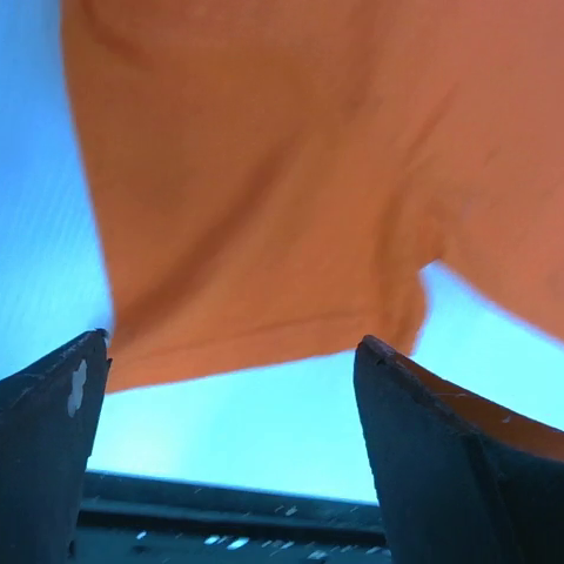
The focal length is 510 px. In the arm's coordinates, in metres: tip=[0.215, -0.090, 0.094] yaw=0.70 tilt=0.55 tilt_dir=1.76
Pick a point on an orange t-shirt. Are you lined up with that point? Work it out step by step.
Orange t-shirt: pixel (333, 143)
Where the gripper would land: (173, 257)
Error right in the image ≈ 0.071 m
Error up in the image ≈ 0.046 m
Image right, in the arm's axes = (cos(yaw), sin(yaw)) = (cos(0.70), sin(0.70)) = (0.765, 0.644)
Image up, in the arm's axes = (-sin(yaw), cos(yaw)) = (-0.644, 0.765)
Move = error right × image right + error up × image up = 0.071 × (0.765, 0.644) + 0.046 × (-0.644, 0.765) = (0.025, 0.081) m
Target = tip + move = (0.215, -0.090) + (0.025, 0.081) = (0.240, -0.009) m
Distance to move = √(0.025² + 0.081²) = 0.085 m
Lined up (within 0.02 m)? 0.085 ≥ 0.02, so no
